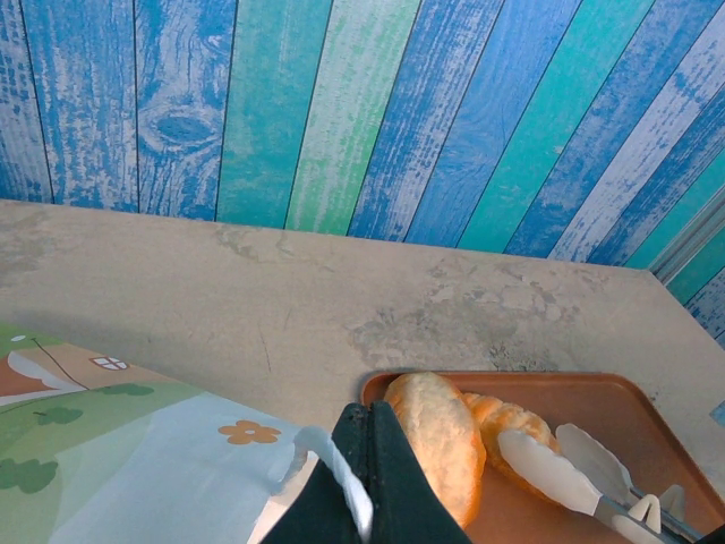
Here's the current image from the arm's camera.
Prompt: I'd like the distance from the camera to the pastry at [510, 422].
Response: I'd say 414 mm.

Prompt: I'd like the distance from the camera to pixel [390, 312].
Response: I'd say 549 mm.

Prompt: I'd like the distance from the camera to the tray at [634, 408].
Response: I'd say 541 mm.

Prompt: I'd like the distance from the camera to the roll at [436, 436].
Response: I'd say 365 mm.

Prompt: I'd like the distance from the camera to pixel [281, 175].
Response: I'd say 582 mm.

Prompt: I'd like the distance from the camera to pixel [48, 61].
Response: I'd say 442 mm.

